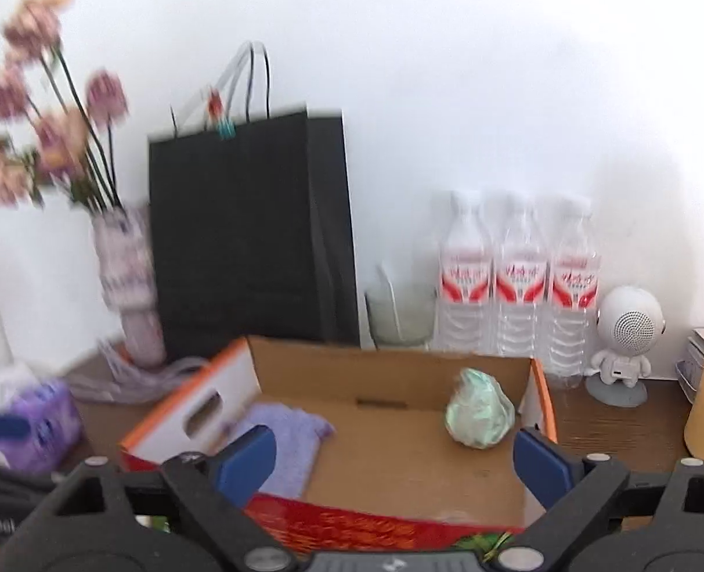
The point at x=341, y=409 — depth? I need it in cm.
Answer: ~46.6 centimeters
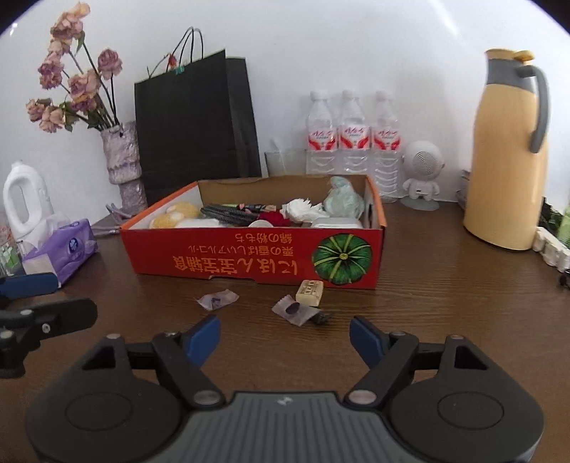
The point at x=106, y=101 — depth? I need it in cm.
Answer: ~47.6 centimeters
